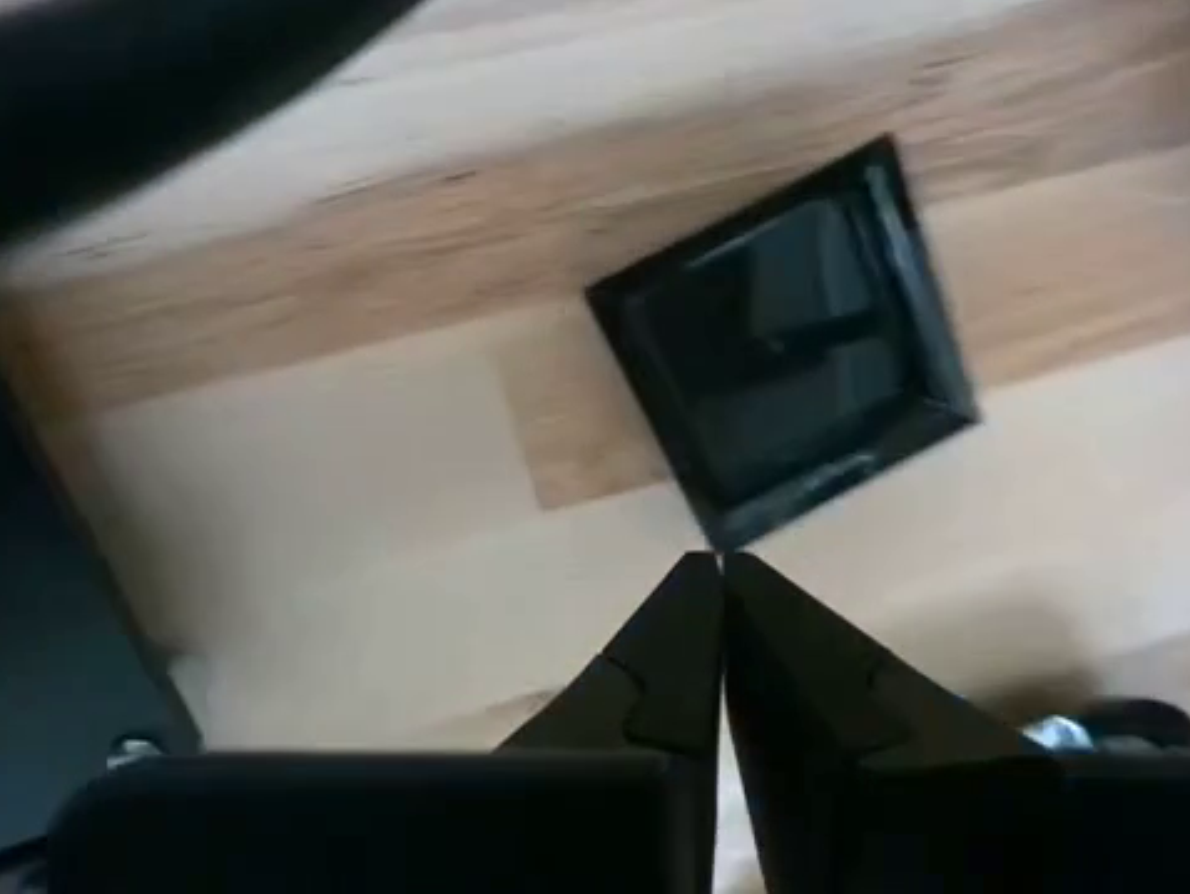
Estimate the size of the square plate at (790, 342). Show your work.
Actual span ~ 6.5 cm
Edges: (650, 424), (937, 279)
Apparent span = sqrt((937 - 650)**2 + (424 - 279)**2) = 322 px
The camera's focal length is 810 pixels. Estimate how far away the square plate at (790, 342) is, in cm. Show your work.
Depth = focal length * actual span / apparent span = 810 * 6.5 / 322 = 16.4 cm
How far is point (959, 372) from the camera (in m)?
0.17
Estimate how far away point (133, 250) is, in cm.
13.8
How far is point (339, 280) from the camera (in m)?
0.15
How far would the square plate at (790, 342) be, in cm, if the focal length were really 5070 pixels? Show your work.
Depth = focal length * actual span / apparent span = 5070 * 6.5 / 322 = 102.3 cm
